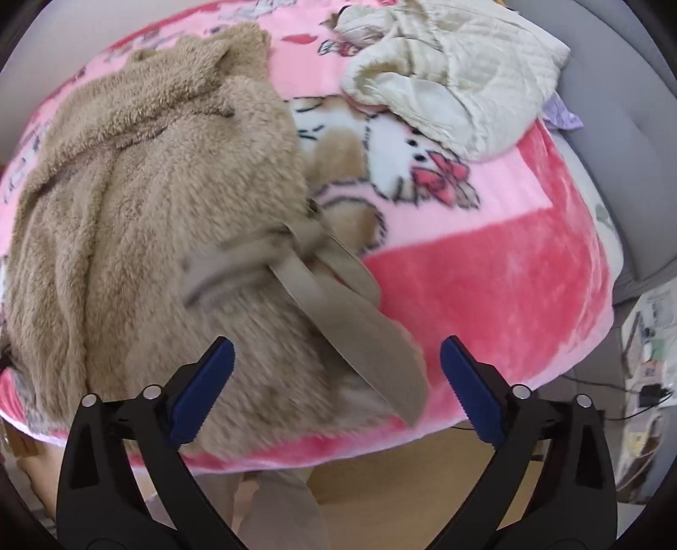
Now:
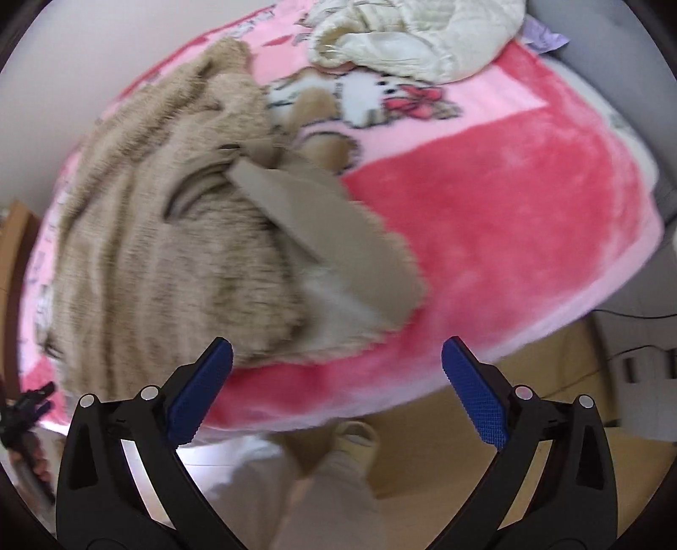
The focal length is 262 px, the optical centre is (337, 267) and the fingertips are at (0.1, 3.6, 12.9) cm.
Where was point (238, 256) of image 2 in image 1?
[279, 366]
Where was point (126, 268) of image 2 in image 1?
[106, 302]
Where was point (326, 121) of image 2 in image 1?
[356, 182]
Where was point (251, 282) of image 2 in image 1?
[291, 391]
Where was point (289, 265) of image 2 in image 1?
[326, 373]
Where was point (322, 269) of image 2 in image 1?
[353, 377]
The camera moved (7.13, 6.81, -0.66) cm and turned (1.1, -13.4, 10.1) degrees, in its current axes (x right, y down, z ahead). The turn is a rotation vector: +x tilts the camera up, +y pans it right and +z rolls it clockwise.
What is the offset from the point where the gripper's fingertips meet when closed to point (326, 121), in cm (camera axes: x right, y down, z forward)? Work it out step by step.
Match in image 1: (356, 182)
Lens distortion: large, but it mostly cancels out here
With the camera's turn undone = (356, 182) rotated by (-1.1, 13.4, -10.1) degrees = (404, 177)
Disparity in x = 404 − 326 = 78 px
Pixels from centre = 404 − 337 = 67 px
Depth = (focal length × move right − pixels from centre × move ahead) / disparity = (262 × 7.13 − 67 × (-0.66)) / 78 = (1868.06 − (-44.22)) / 78 = 1912.28 / 78 = 24.5 cm
Right of the camera ≈ -1.2 cm
Down from the camera ≈ -15.4 cm
From the fingertips = (right, down, depth) − fingertips = (-1.2, -15.4, 24.5) − (0.1, 3.6, 12.9) = (-1.3, -19.0, 11.6) cm
Between the fingers? no
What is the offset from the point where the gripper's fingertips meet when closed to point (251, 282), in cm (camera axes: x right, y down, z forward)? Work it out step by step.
Match in image 1: (291, 391)
Lens distortion: small
With the camera's turn undone = (291, 391) rotated by (-1.1, 13.4, -10.1) degrees = (375, 398)
Disparity in x = 375 − 251 = 124 px
Pixels from centre = 375 − 337 = 38 px
Depth = (focal length × move right − pixels from centre × move ahead) / disparity = (262 × 7.13 − 38 × (-0.66)) / 124 = (1868.06 − (-25.08)) / 124 = 1893.14 / 124 = 15.3 cm
Right of the camera ≈ -5.2 cm
Down from the camera ≈ 0.9 cm
From the fingertips = (right, down, depth) − fingertips = (-5.2, 0.9, 15.3) − (0.1, 3.6, 12.9) = (-5.3, -2.7, 2.4) cm
Between the fingers? no
